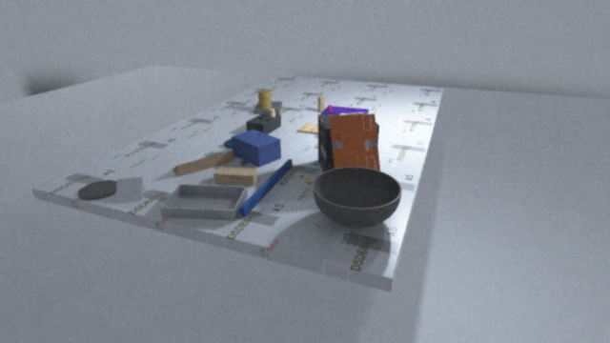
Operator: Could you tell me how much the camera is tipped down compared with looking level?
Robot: 26 degrees
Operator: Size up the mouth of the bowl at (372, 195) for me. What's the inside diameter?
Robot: 17 cm
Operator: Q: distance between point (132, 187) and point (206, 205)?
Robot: 19 cm
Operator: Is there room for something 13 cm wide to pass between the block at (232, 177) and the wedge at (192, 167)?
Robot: no
